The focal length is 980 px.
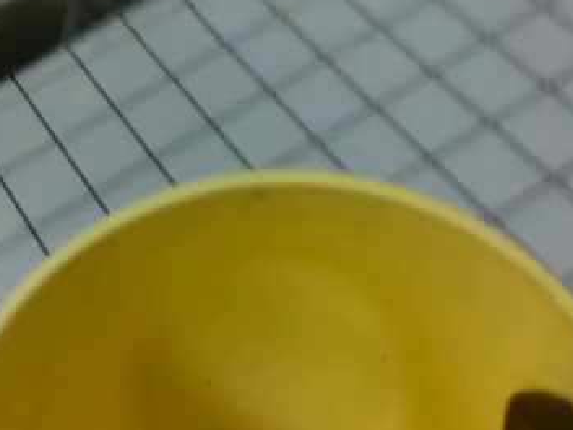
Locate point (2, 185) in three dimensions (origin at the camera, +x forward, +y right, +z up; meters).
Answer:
(0.551, -0.163, 0.017)

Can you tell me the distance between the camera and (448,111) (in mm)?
558

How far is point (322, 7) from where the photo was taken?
612 millimetres

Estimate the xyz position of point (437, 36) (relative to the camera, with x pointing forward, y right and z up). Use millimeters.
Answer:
(590, 88, 106)

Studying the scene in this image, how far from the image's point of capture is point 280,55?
591 mm

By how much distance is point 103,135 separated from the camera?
1.854ft

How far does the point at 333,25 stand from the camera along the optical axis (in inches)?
23.72

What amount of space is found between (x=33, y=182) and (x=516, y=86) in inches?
10.93

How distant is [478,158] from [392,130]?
49mm

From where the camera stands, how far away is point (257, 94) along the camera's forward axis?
0.576 meters

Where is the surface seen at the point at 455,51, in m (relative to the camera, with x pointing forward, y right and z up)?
(0.583, 0.097, 0.096)

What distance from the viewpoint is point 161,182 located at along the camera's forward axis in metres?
0.543

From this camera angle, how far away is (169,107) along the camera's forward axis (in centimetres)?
57.4

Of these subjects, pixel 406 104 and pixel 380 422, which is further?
pixel 406 104

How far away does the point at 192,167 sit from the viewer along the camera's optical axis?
0.548 meters

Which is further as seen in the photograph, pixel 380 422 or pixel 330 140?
pixel 330 140

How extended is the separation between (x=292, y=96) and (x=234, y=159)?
0.184 feet

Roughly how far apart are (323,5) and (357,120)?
0.313ft

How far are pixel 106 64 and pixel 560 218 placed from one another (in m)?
0.279

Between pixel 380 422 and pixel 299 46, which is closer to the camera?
pixel 380 422

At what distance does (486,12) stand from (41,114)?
0.272 metres
